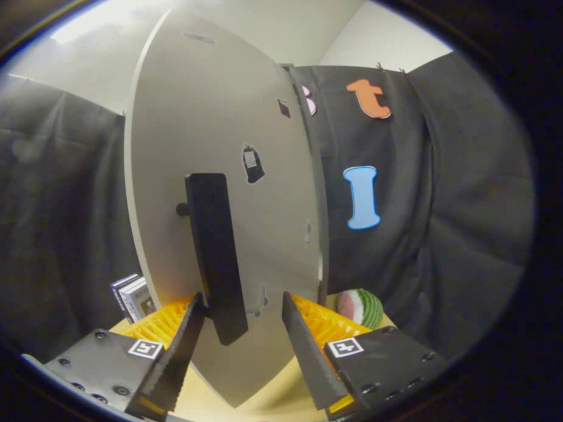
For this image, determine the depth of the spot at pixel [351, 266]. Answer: 92.0 centimeters, roughly.
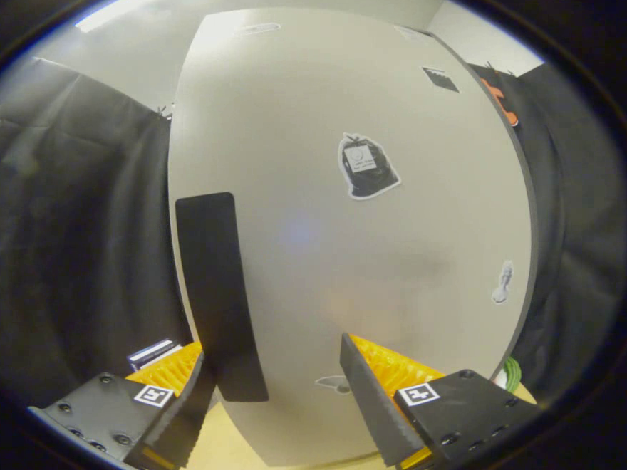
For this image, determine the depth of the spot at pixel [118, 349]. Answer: 49.2 centimeters, roughly.
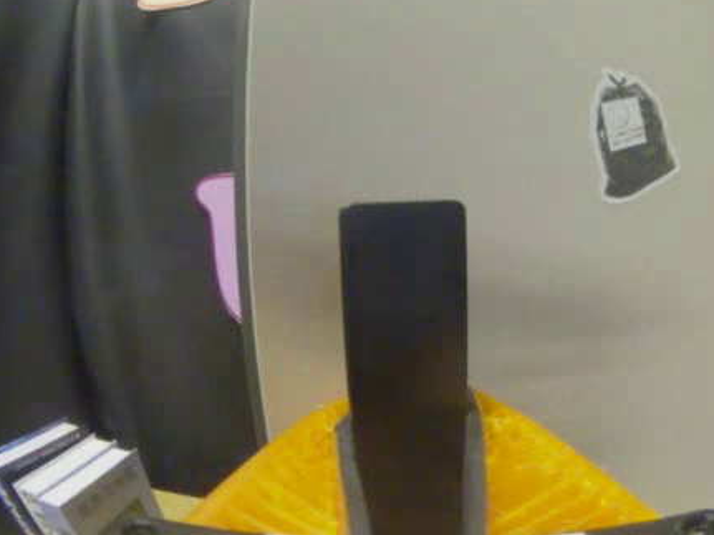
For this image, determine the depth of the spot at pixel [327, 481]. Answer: 10.6 centimeters, roughly.
